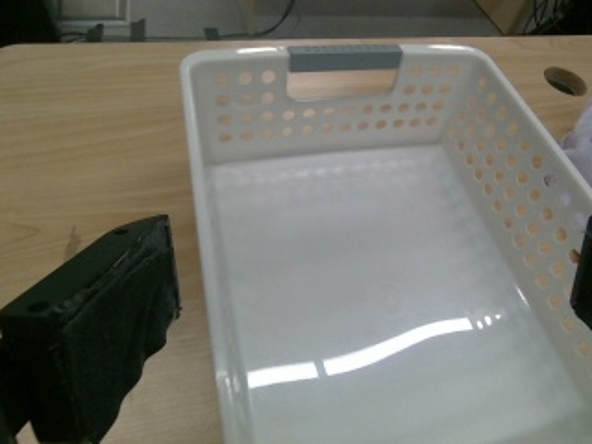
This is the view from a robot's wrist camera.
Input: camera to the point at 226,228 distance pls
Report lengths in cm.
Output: Approximately 27.2 cm.
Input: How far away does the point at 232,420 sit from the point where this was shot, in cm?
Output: Approximately 13.5 cm.
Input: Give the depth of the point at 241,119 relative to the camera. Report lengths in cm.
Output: Approximately 27.9 cm.
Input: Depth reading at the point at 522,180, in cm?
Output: Approximately 25.1 cm.
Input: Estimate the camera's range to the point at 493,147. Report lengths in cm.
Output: Approximately 27.6 cm.
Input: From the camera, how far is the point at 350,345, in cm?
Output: Approximately 23.4 cm.
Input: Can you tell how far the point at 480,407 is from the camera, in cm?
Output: Approximately 21.8 cm.
